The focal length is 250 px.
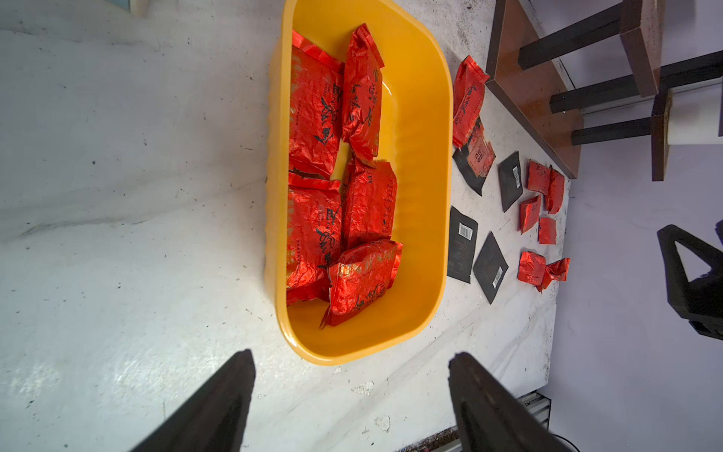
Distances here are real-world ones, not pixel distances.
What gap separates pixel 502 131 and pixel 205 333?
0.49m

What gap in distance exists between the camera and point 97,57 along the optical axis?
145 mm

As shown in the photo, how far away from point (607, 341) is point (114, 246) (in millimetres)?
879

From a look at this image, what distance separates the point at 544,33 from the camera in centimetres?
52.0

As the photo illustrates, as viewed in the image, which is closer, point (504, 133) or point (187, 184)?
point (187, 184)

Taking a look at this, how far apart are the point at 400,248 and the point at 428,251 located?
2.7cm

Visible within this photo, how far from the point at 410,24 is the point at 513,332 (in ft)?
1.73

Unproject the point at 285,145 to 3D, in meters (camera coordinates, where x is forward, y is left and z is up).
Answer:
(0.144, 0.040, 0.041)

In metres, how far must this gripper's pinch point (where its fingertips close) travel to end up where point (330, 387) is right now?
0.18

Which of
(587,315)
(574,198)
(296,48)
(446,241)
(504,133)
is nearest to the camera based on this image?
(296,48)

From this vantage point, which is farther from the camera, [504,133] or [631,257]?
[631,257]

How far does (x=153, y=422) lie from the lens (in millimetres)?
167

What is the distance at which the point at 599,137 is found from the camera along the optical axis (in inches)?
22.66

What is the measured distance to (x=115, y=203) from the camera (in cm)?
15.2

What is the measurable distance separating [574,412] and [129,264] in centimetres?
89.7

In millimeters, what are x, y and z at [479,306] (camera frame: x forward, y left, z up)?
(414, -203, -128)

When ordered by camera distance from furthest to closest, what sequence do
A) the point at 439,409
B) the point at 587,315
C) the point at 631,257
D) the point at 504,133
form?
the point at 587,315, the point at 631,257, the point at 504,133, the point at 439,409

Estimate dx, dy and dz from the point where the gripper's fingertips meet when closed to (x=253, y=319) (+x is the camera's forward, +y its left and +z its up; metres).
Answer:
(0.107, 0.081, -0.022)

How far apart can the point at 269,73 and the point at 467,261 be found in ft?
1.11

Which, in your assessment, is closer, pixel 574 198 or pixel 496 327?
pixel 496 327

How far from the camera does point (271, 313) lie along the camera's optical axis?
0.690ft

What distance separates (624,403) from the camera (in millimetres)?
549

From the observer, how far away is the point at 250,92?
0.19m

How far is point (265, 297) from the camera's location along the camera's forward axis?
0.21 meters

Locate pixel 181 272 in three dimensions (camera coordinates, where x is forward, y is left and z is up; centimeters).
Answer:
(17.3, 11.8, -3.2)

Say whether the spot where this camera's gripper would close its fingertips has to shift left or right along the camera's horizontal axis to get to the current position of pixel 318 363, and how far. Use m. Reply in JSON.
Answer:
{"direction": "left", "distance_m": 0.024}

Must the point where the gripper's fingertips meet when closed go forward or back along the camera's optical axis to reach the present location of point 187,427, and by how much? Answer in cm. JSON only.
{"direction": "back", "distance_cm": 3.5}
